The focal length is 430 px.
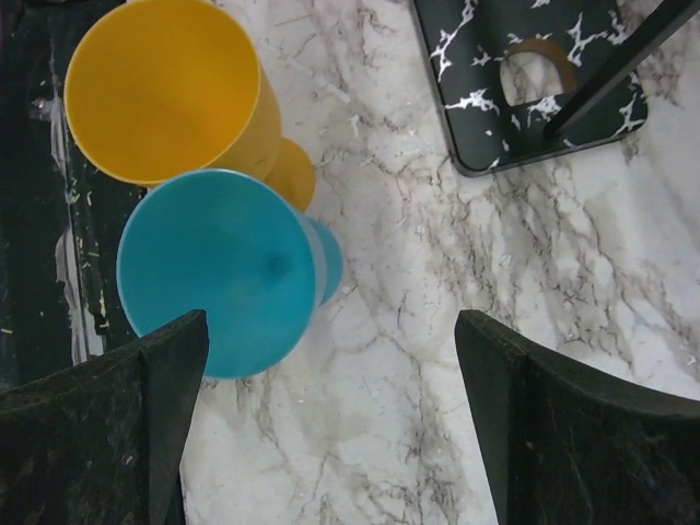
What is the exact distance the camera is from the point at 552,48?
1.030ft

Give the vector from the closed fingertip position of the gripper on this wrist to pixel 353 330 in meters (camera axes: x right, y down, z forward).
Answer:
(0.008, 0.033, 0.184)

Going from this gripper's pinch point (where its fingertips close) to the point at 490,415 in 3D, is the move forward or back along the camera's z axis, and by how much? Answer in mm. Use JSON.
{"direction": "back", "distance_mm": 34}

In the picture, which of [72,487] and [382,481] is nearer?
[72,487]

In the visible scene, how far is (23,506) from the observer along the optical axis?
0.215 feet

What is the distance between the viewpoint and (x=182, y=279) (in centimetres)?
20.1

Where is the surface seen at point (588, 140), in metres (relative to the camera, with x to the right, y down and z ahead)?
(0.170, -0.089, 0.306)

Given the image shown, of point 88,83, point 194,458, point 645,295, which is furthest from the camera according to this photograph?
point 194,458

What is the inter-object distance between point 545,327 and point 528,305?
0.02m

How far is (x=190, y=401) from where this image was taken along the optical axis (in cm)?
13.0

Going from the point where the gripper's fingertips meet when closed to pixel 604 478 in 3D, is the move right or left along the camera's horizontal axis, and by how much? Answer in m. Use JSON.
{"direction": "right", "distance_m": 0.046}

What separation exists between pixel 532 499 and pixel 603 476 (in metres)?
0.03

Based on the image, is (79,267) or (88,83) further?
(79,267)

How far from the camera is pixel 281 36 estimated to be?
13.61 inches

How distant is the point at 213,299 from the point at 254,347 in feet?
0.13

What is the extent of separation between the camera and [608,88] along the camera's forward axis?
0.23 metres

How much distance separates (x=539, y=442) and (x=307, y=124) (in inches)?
11.94

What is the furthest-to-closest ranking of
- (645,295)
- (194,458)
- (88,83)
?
1. (194,458)
2. (645,295)
3. (88,83)

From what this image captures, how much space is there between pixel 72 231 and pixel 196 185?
244 mm

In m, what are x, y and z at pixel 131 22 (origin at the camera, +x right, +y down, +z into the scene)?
(-0.095, -0.105, 0.184)

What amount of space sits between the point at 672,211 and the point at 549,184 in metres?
0.09

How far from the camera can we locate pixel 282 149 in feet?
1.11

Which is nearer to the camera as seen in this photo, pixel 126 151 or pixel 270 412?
pixel 126 151

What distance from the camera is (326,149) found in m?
0.34

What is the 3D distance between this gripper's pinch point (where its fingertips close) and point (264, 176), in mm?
97

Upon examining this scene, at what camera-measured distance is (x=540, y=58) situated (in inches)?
12.81

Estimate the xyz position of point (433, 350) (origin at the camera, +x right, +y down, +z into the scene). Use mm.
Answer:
(62, 65, 328)
